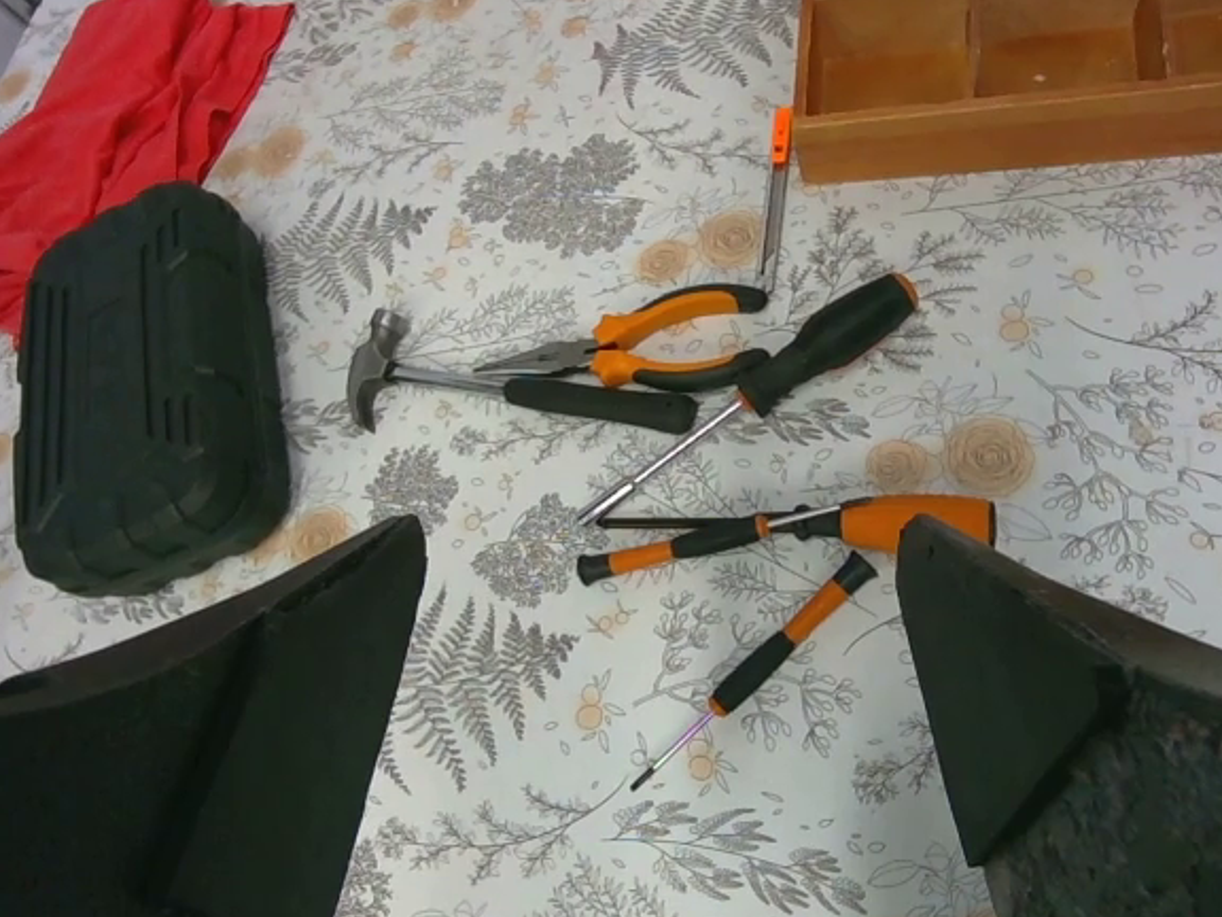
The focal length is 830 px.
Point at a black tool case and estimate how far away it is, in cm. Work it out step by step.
Pixel: (151, 461)
Opposite edges: (21, 398), (277, 379)
Span in pixels = sqrt((277 - 21)^2 + (398 - 379)^2) = 257 px
Real span: about 14.8 cm
Distance from the camera = focal length * real span / span in pixels = 830 * 14.8 / 257 = 47.8 cm
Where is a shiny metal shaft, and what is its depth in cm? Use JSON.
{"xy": [692, 438], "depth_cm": 41.7}
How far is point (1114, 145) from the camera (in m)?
0.401
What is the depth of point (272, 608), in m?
0.097
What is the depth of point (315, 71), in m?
0.630
